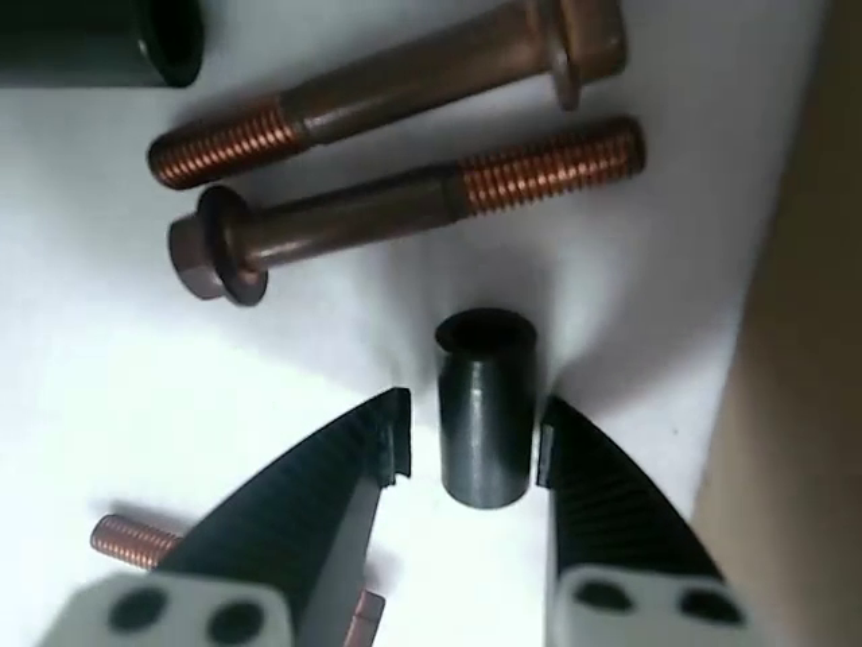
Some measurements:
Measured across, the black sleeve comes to nineteen millimetres.
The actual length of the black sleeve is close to forty-three millimetres.
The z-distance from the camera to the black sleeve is one hundred sixteen millimetres.
